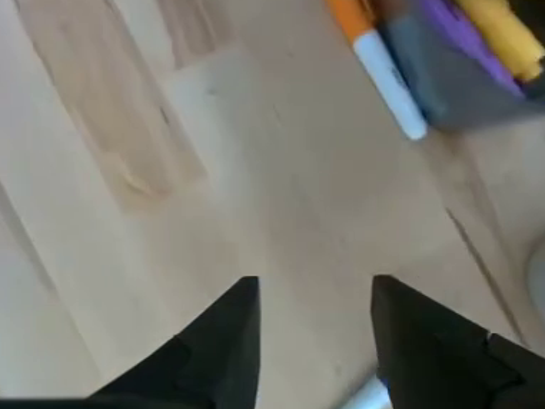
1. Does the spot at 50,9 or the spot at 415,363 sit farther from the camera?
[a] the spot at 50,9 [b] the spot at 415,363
a
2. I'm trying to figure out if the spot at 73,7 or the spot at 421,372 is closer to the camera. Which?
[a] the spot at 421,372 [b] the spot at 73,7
a
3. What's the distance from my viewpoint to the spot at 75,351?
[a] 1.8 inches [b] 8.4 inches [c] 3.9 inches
b
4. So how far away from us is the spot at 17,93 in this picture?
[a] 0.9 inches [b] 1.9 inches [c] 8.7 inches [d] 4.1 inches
c
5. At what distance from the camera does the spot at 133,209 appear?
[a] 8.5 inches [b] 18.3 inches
a
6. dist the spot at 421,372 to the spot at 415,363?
0.1 inches.
